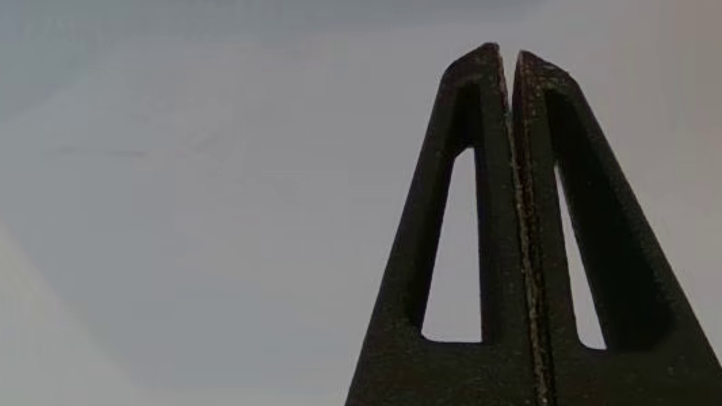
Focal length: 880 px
Measured from the camera, the point at [58, 244] is 0.22 meters away.
Of the point at [92, 351] and the point at [626, 81], the one nearer the lens is the point at [626, 81].
Seen from the camera, the point at [210, 160] lies at a depth of 0.21 meters.
Looking through the camera, the point at [519, 16] is about 0.20 meters away.
From the viewpoint of this photo, the point at [100, 263] is 0.23 meters away.
In camera coordinates, the point at [174, 161] has a depth of 0.21 meters.
Going straight from the point at [100, 263] to the point at [626, 81] covers 0.14 meters.
